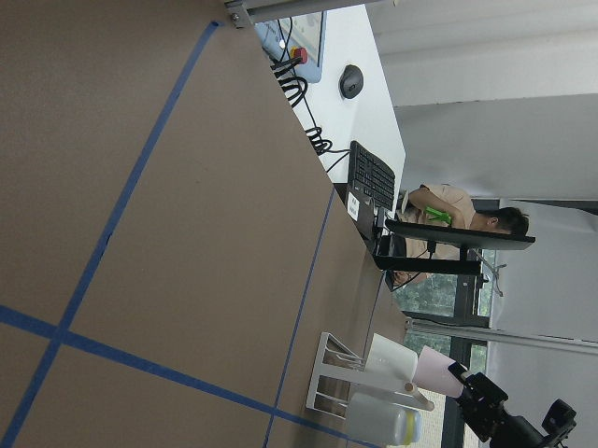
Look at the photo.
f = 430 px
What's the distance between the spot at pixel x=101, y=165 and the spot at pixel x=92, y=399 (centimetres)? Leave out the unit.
19.1
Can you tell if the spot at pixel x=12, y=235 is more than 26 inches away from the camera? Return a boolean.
False
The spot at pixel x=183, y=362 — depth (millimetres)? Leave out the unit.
451
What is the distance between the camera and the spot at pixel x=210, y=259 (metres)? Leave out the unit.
0.484
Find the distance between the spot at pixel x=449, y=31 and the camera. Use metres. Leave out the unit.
2.331
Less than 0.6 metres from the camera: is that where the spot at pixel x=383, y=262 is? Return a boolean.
False
